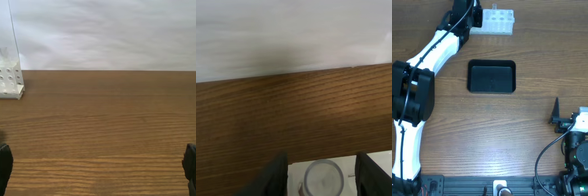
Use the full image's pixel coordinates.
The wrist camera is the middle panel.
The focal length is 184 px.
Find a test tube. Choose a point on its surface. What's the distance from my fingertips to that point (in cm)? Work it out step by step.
Where the fingertips would meet: pixel (320, 162), depth ≈ 9.7 cm
Test tube: pixel (310, 174), depth ≈ 19.4 cm
Forward = object depth − fingertip depth = 19.4 − 9.7 = 9.7 cm
Right of the fingertips ≈ -1.1 cm
Down from the fingertips ≈ 4.9 cm
Total distance = √(forward² + right² + down²) = √(9.7² + (-1.1)² + 4.9²) = 10.9 cm
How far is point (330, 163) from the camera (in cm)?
20.1
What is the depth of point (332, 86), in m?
0.255
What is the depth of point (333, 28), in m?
0.211
